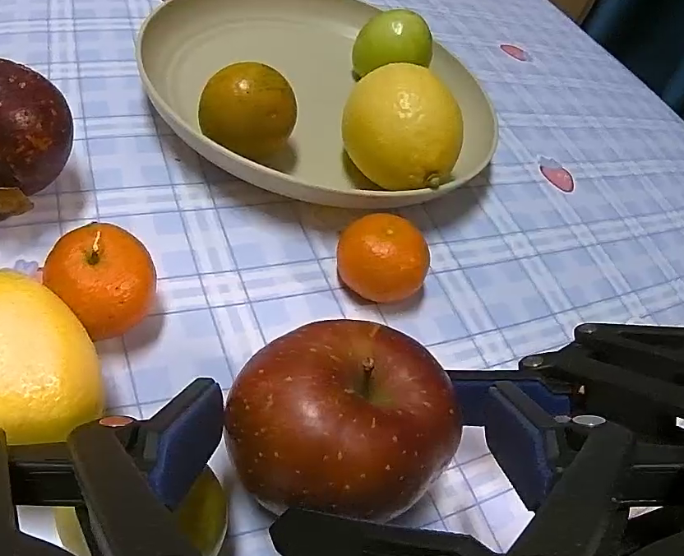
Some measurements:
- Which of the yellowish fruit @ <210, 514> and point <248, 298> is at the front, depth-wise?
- The yellowish fruit @ <210, 514> is nearer the lens.
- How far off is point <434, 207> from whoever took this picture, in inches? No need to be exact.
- 12 inches from the camera.
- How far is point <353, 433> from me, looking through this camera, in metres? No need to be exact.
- The camera is 0.14 metres from point <353, 433>.
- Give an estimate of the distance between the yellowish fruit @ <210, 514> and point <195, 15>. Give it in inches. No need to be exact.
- It's about 11 inches.
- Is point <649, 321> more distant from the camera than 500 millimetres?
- Nope
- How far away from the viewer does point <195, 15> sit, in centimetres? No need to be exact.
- 32 centimetres.
